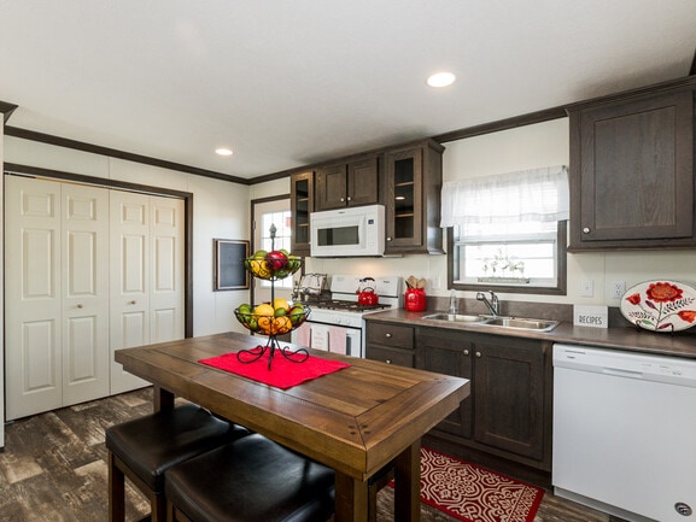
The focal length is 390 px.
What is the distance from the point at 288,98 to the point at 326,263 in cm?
203

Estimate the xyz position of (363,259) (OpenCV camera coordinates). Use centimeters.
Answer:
(16, -1, 389)

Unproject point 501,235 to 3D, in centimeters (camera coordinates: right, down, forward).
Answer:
(121, -20, 307)

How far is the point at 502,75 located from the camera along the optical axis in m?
2.24

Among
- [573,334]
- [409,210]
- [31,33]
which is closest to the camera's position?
[31,33]

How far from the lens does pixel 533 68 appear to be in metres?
2.16

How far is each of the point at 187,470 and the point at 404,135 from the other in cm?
285

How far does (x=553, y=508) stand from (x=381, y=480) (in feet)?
4.47

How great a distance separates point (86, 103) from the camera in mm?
2594

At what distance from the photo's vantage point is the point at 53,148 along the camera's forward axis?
3299 millimetres

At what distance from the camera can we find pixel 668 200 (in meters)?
2.15

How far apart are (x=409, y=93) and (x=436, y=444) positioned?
2397mm

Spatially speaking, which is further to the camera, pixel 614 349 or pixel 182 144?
pixel 182 144

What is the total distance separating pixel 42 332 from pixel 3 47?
92.1 inches

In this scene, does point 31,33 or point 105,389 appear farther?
point 105,389

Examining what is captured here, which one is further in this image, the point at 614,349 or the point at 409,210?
the point at 409,210

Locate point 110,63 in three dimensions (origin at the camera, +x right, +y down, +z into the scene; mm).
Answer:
(-1299, -1080, 2083)

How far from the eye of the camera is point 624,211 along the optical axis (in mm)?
2261

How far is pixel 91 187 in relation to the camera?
3.55 metres

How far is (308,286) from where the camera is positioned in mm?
4223

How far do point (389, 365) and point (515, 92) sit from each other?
194 centimetres

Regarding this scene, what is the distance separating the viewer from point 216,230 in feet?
15.1

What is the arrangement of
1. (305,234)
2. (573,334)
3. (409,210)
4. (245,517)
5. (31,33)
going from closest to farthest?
(245,517) < (31,33) < (573,334) < (409,210) < (305,234)
